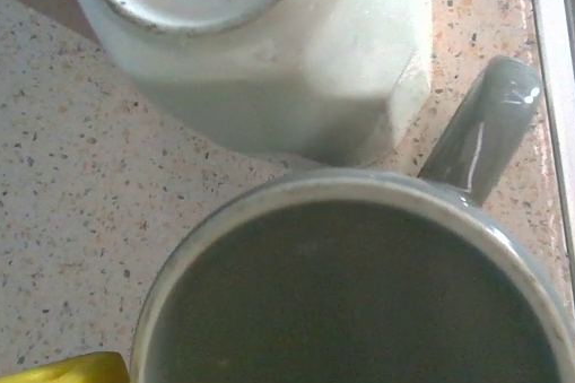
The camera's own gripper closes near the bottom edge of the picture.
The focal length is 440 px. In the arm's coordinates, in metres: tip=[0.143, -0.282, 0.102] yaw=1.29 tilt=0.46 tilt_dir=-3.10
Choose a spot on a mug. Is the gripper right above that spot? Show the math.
Mug: pixel (349, 331)
Where the gripper would land: (343, 380)
Offset right in the image ~ 0.004 m
Offset up in the image ~ 0.016 m
Image right, in the arm's axes = (cos(yaw), sin(yaw)) = (cos(1.29), sin(1.29)) = (0.277, 0.961)
Image up, in the arm's axes = (-sin(yaw), cos(yaw)) = (-0.961, 0.277)
Move = offset right * image right + offset up * image up = 0.004 * (0.277, 0.961) + 0.016 * (-0.961, 0.277) = (-0.014, 0.008) m
Goal = tip + move = (0.143, -0.282) + (-0.014, 0.008) = (0.129, -0.274) m
Distance to move = sqrt((-0.014)**2 + 0.008**2) = 0.016 m
Lined up (within 0.02 m)? 0.016 < 0.02, so yes
